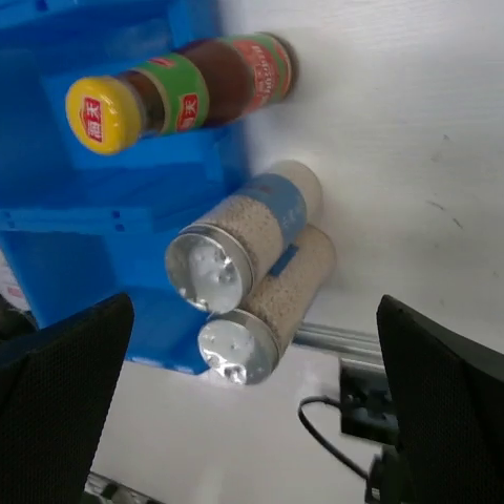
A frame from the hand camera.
**Question:** For this photo, is the yellow cap at (x=101, y=107) or the white-lidded jar at (x=223, y=254) closer to the camera? Tell me briefly.
**Answer:** The closer one is the yellow cap.

**Question:** What gripper opening do I need for the white-lidded jar at (x=223, y=254) in cm? Tell me briefly.
**Answer:** Best guess: 5.5 cm.

**Question:** Am I right that the yellow cap at (x=101, y=107) is wider than 8 cm? True or false?
**Answer:** false

**Question:** Looking at this photo, what's the depth of the bottle at (x=213, y=81) in cm? Tell me briefly.
**Answer:** It's roughly 22.7 cm from the lens.

